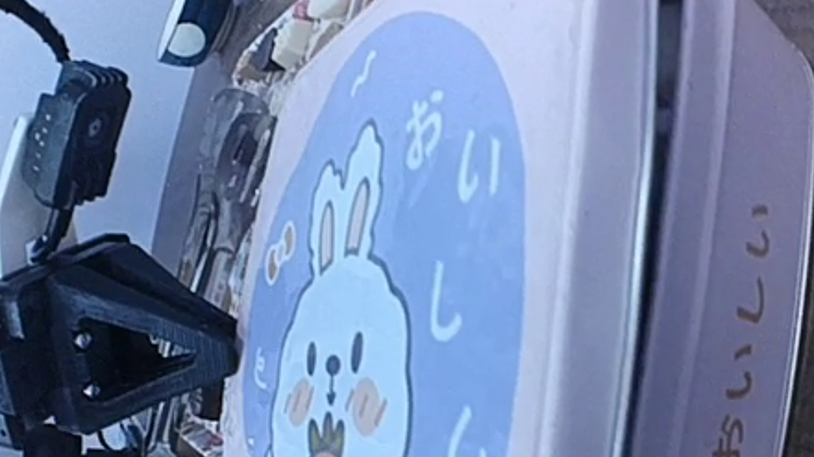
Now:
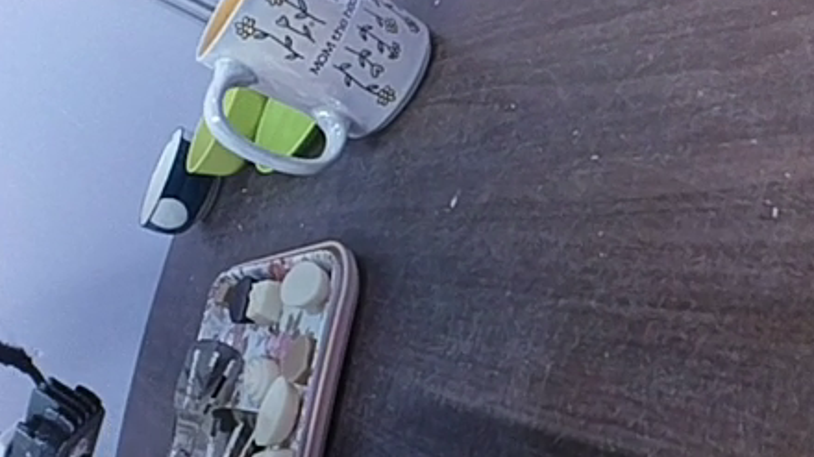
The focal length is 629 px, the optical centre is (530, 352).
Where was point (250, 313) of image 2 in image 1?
[276, 54]
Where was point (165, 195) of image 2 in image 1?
[182, 20]
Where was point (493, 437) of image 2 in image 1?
hidden
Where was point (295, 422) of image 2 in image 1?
hidden
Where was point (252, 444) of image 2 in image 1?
hidden
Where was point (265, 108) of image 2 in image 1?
out of view
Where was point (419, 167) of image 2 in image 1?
out of view
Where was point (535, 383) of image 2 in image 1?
out of view
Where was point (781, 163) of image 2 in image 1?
out of view
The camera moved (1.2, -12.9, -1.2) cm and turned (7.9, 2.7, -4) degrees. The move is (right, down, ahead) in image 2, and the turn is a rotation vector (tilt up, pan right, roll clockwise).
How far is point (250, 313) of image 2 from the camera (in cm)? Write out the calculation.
Match in image 1: (276, 54)
Lens distortion: too large to triangulate
Depth by eye ≈ 37.7 cm
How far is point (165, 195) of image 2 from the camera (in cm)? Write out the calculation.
Match in image 1: (182, 20)
Lens distortion: too large to triangulate
Depth by eye ≈ 53.2 cm
